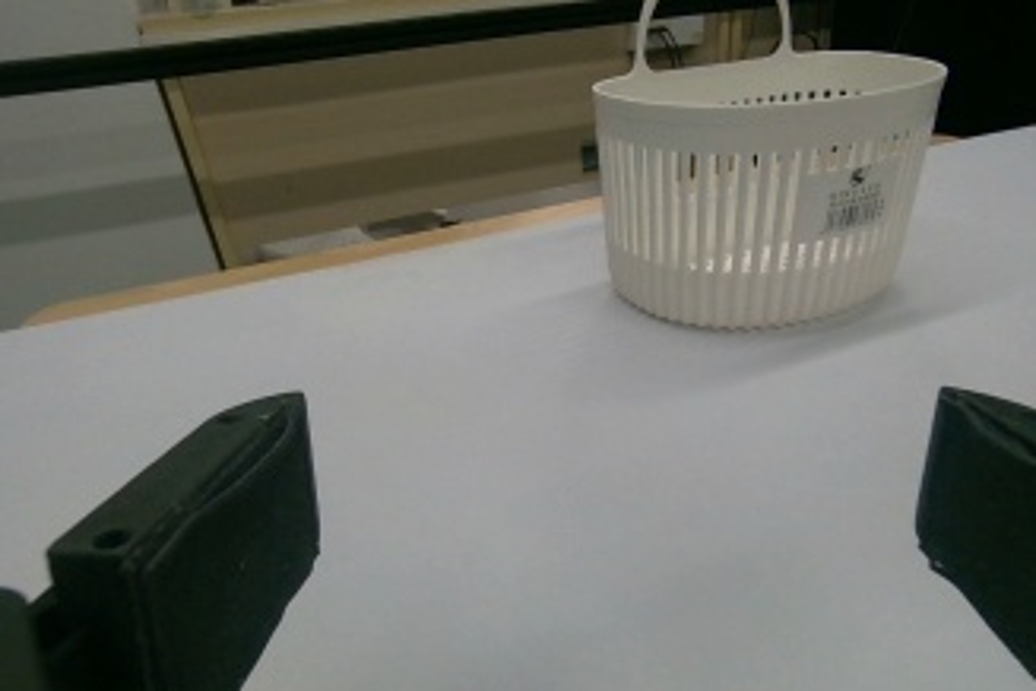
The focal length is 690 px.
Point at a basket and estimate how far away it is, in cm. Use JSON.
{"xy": [761, 150], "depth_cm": 26.9}
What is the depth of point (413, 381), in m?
0.303
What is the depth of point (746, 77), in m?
0.363
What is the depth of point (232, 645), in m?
0.072
